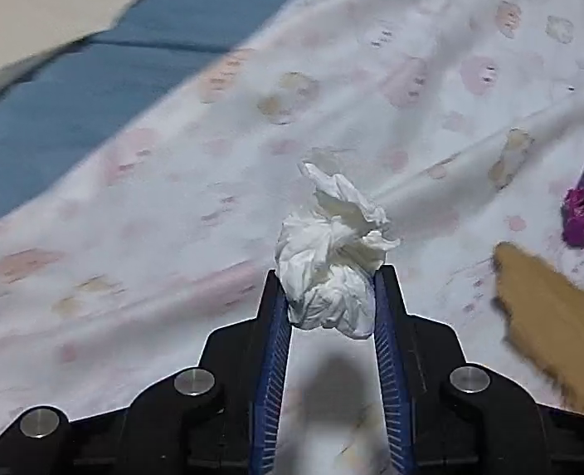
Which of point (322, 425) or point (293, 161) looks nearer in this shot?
point (322, 425)

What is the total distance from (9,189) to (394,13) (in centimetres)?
25.1

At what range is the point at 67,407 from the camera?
185mm

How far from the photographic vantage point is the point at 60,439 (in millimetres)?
70

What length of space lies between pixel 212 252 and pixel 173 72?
0.14 metres

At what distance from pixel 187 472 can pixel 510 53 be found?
11.58 inches

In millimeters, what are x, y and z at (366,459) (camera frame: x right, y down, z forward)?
(26, 83, 176)

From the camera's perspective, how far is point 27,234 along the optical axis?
9.15 inches

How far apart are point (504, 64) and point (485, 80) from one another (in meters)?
0.02

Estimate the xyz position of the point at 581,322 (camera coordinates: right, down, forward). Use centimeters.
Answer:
(12.1, 4.0, 19.1)

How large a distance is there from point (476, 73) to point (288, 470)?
0.23m

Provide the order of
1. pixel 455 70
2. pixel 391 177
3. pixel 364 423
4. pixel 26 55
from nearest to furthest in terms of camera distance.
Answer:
pixel 364 423 < pixel 391 177 < pixel 455 70 < pixel 26 55

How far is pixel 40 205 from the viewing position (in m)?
0.24

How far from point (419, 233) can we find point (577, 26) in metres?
0.21

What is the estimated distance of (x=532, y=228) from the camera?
224 mm

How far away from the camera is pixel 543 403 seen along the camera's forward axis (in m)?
0.18

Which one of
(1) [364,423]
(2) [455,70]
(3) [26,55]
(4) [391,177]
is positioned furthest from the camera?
(3) [26,55]

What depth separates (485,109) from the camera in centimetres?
25.3

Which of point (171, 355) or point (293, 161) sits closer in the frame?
point (171, 355)

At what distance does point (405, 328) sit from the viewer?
96 mm

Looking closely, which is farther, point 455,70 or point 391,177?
point 455,70

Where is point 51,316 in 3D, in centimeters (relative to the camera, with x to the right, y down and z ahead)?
(-10.5, 3.7, 20.5)

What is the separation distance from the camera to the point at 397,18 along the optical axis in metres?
0.28
